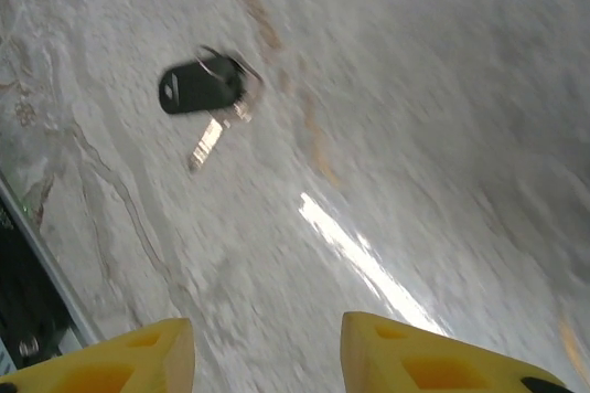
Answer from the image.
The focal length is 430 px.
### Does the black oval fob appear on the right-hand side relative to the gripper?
No.

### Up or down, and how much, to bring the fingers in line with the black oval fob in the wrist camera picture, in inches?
A correction of 1.0 inches up.

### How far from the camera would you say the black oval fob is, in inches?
Somewhere near 7.3 inches.

